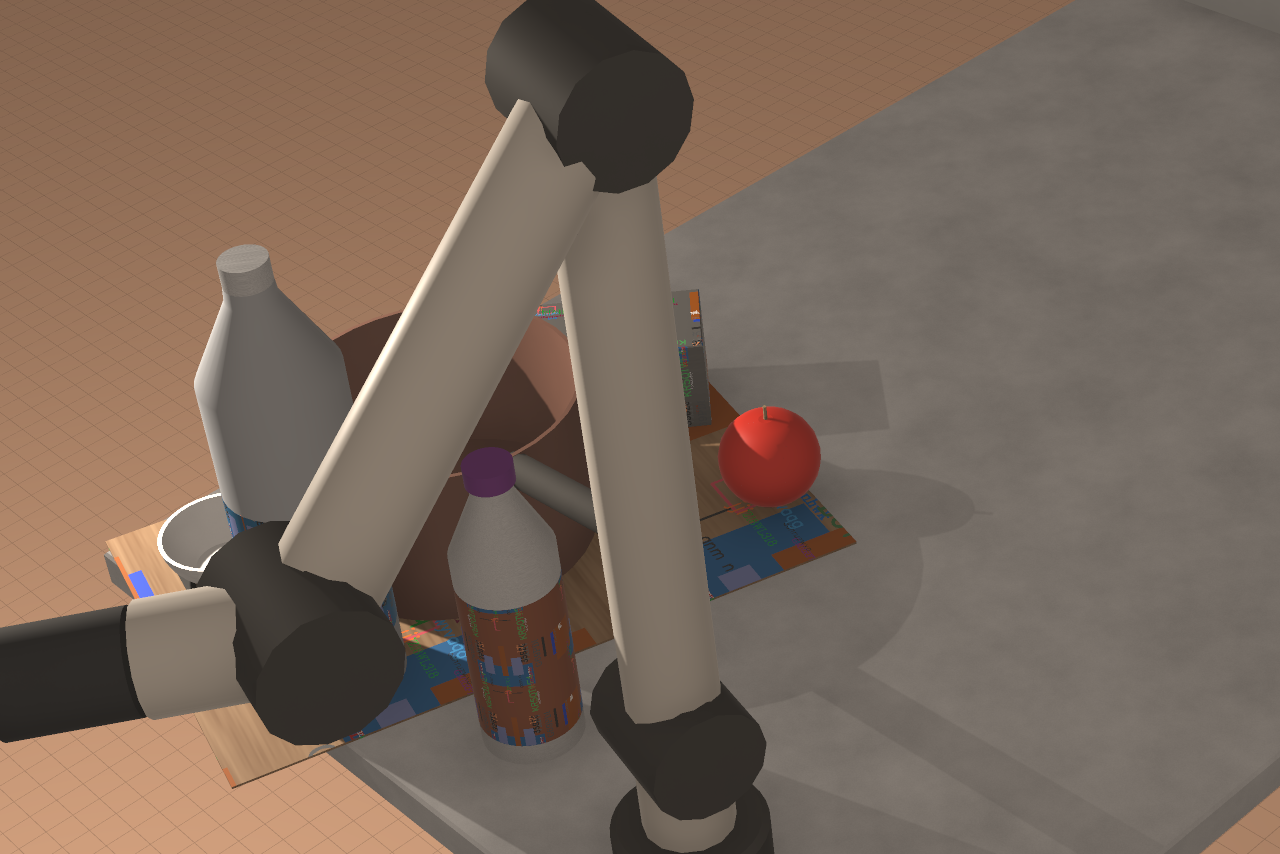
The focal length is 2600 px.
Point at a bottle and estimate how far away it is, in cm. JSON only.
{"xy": [514, 617], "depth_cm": 150.0}
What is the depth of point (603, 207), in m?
1.198
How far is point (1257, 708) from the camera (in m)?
1.540
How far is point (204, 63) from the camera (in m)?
4.047
